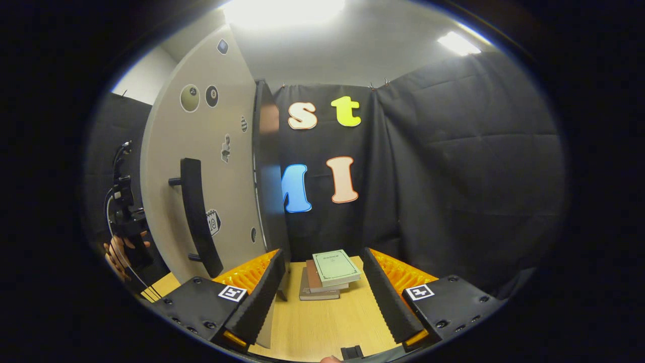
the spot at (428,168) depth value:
73 cm.
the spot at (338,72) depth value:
108 cm.
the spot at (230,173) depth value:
27 cm.
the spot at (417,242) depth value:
76 cm.
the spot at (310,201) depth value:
94 cm.
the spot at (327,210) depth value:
96 cm.
